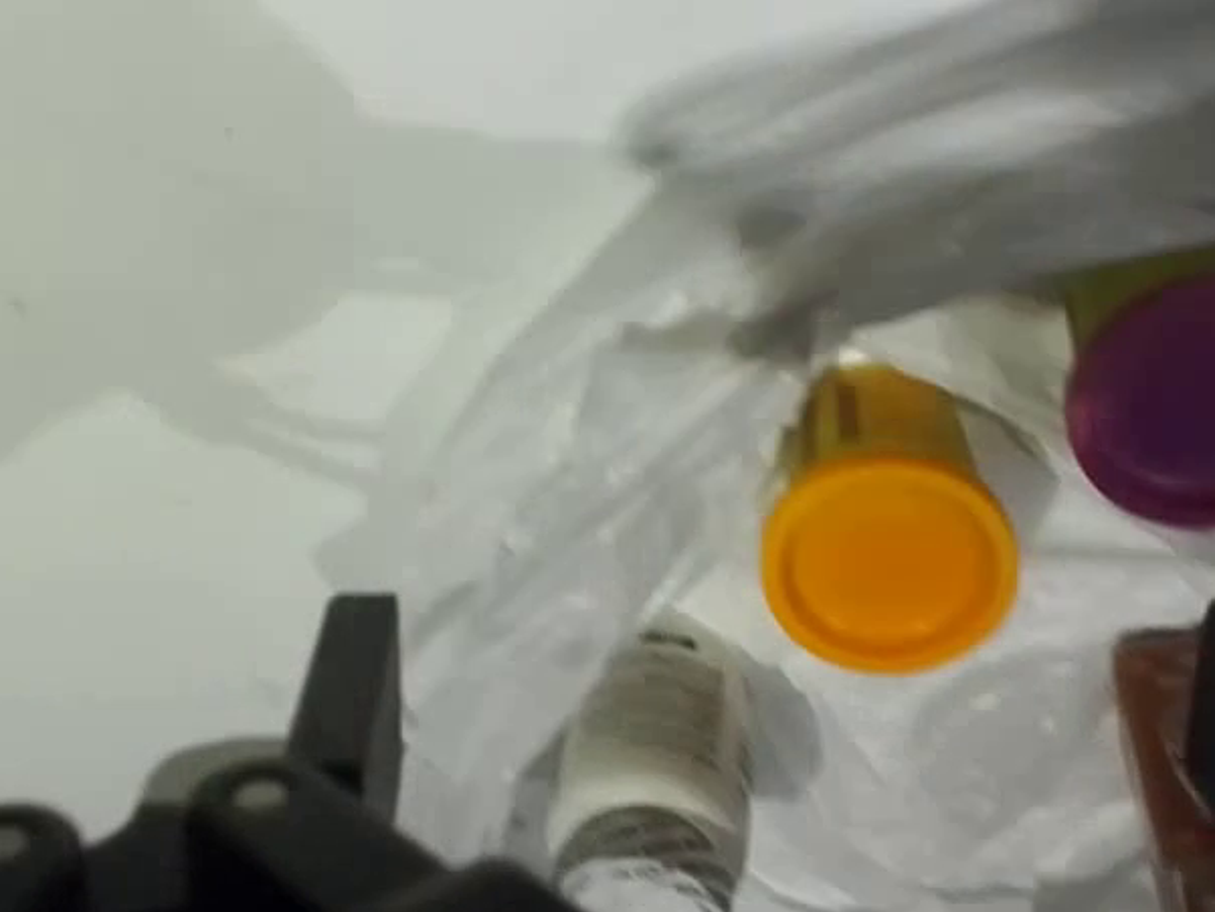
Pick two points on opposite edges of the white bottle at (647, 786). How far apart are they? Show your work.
Real size ≈ 4.2 cm
Opposite edges: (560, 768), (746, 808)
Apparent size = √((746 - 560)² + (808 - 768)²) = 190 px
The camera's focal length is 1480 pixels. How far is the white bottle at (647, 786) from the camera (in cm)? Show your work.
Depth = focal length · real size / apparent size = 1480 · 4.2 / 190 = 32.7 cm
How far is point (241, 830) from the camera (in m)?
0.11
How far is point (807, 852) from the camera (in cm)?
40.1
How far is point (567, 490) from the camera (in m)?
0.30
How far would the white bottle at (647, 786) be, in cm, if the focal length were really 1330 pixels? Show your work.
Depth = focal length · real size / apparent size = 1330 · 4.2 / 190 = 29.4 cm
